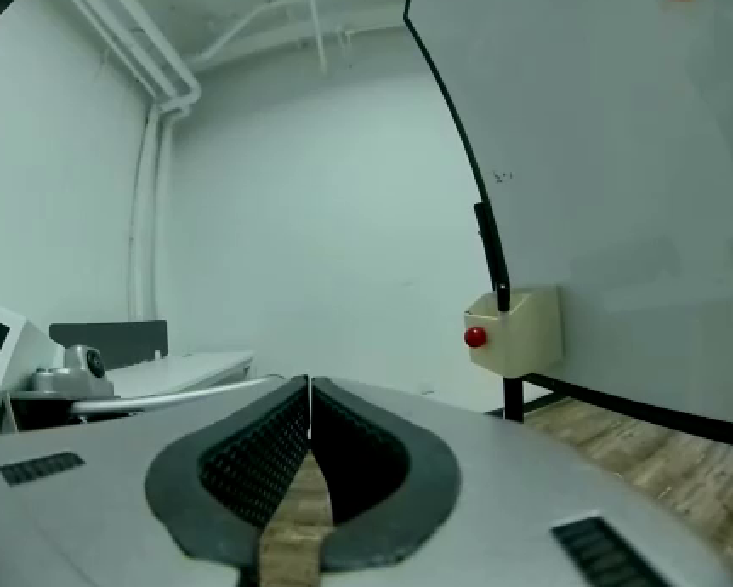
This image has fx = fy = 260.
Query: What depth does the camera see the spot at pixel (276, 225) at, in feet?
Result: about 5.6 feet
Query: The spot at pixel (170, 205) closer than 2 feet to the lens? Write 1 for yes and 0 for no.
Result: 0
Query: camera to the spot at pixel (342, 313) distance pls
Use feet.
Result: about 5.8 feet
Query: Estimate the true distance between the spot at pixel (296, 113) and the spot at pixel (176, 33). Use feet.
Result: about 4.7 feet
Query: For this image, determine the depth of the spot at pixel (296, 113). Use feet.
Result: about 5.5 feet
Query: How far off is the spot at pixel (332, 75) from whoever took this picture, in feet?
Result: about 5.6 feet
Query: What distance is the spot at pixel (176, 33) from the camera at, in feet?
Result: about 3.6 feet
